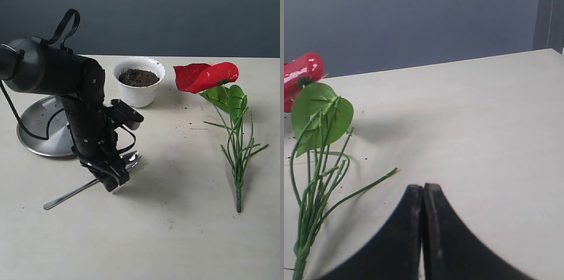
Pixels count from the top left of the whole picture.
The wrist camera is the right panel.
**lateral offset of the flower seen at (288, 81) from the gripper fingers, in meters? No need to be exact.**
left: 0.20

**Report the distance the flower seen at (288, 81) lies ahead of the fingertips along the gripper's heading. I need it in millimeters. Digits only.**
326

